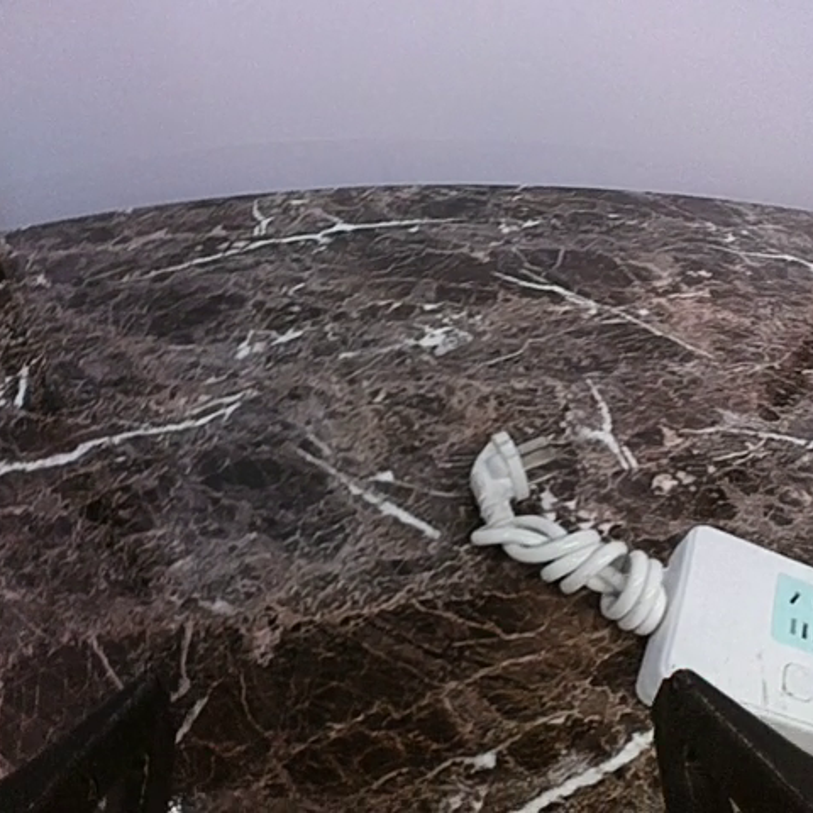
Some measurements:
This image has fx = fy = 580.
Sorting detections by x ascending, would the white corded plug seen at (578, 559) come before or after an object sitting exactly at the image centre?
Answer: after
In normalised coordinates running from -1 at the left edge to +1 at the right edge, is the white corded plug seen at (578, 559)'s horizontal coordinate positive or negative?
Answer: positive
